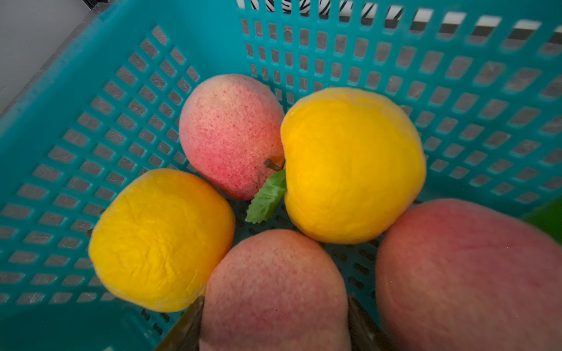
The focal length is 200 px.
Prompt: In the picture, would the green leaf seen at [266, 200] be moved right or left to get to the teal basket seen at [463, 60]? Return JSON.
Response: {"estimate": "right"}

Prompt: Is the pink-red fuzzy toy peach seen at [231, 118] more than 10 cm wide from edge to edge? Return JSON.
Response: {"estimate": false}

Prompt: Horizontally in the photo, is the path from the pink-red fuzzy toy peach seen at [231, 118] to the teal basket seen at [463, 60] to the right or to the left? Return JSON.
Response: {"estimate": "right"}

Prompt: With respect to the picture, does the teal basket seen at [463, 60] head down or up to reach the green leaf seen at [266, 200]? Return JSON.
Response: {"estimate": "down"}

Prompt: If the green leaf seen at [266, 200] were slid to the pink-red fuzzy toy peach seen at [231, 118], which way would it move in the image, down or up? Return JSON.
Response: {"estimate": "up"}

